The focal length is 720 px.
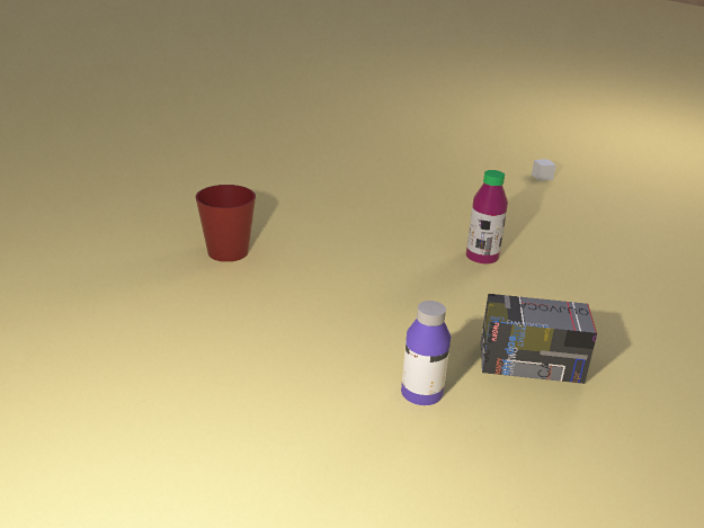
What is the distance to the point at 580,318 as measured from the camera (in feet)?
2.740

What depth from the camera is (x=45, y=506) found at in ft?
2.165

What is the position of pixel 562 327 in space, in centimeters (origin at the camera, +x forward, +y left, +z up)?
(81.7, -24.0, -7.2)

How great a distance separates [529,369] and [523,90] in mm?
1307

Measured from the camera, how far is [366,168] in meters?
1.410

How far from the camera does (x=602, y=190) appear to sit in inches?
53.95

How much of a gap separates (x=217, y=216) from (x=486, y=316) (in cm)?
39.8

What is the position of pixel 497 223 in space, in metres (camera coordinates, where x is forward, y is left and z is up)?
(1.061, -0.215, 0.060)

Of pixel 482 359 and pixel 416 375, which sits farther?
pixel 482 359

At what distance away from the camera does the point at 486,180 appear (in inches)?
41.17

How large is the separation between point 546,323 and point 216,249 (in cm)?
48.4

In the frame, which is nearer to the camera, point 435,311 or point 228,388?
point 435,311

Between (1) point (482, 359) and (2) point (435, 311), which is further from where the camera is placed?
(1) point (482, 359)

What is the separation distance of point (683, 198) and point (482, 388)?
0.764 meters

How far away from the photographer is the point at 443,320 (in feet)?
2.501

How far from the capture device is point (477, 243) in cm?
108.1

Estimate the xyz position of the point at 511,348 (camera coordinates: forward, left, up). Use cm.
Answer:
(83.2, -18.6, -9.8)

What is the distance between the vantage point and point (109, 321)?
0.917m

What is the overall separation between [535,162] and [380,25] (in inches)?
56.81

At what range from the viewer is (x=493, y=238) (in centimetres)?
107.2

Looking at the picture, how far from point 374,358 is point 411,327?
111 mm
